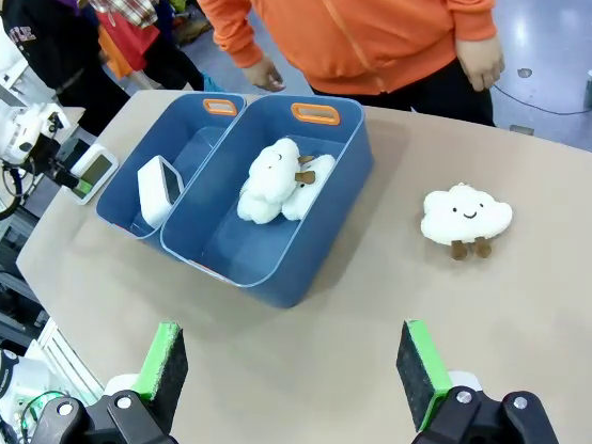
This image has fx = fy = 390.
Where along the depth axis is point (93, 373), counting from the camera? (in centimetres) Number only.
54.2
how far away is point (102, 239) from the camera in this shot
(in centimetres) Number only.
70.9
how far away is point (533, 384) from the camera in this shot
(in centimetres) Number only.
31.6
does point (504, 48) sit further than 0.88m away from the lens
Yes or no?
Yes
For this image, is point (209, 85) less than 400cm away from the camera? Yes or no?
Yes
